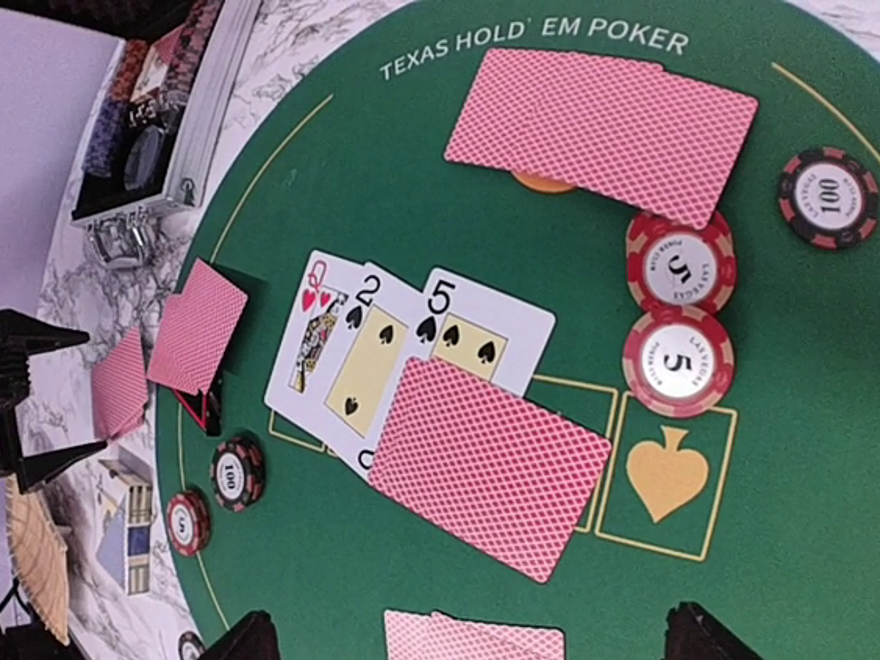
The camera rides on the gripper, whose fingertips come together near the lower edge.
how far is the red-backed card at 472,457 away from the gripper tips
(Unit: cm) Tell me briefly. Distance is 12.9 centimetres.
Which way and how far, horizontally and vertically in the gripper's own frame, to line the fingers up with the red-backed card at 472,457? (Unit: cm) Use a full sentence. Move the gripper 0.1 centimetres to the right and 4.1 centimetres down.
